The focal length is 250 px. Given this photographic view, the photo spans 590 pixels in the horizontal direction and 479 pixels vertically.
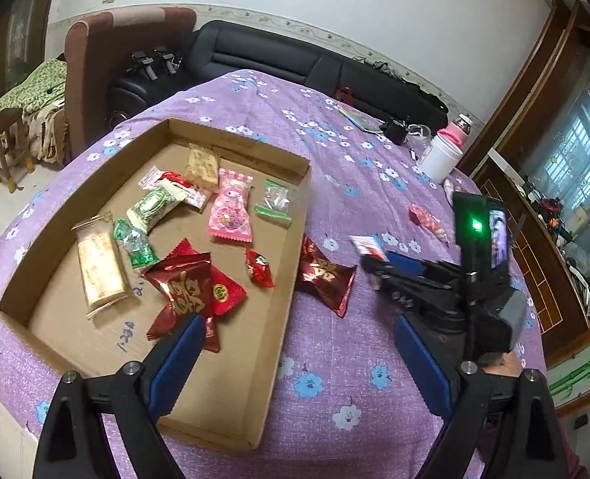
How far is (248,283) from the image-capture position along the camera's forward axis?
0.211m

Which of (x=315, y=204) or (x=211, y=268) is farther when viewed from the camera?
(x=315, y=204)

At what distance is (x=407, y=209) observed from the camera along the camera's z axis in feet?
1.297

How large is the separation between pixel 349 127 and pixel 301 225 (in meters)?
0.425

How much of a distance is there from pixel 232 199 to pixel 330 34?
1.704 meters

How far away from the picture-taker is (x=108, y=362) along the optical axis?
4.87 inches

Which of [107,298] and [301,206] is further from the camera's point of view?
[301,206]

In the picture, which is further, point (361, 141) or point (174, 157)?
point (361, 141)

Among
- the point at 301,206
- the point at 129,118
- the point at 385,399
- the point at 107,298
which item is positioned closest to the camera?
the point at 107,298

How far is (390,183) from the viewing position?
0.417 meters

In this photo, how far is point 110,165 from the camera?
19.8 centimetres

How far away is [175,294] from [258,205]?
0.139m

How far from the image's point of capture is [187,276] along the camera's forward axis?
0.520ft

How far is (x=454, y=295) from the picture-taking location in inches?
6.33

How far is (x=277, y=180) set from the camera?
0.321m

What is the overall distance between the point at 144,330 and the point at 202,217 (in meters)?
0.124

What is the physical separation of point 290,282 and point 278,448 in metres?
0.128

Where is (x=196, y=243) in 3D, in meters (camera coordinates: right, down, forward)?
(-0.089, 0.004, 0.215)

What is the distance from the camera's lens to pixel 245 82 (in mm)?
544

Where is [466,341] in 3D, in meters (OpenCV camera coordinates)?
(0.126, 0.075, 0.142)

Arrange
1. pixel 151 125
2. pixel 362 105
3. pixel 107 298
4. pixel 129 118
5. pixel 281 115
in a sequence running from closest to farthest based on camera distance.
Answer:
pixel 107 298 → pixel 151 125 → pixel 281 115 → pixel 129 118 → pixel 362 105

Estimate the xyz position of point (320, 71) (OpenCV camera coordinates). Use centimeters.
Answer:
(14.8, -100.9, 125.4)

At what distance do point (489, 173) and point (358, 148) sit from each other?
1324mm
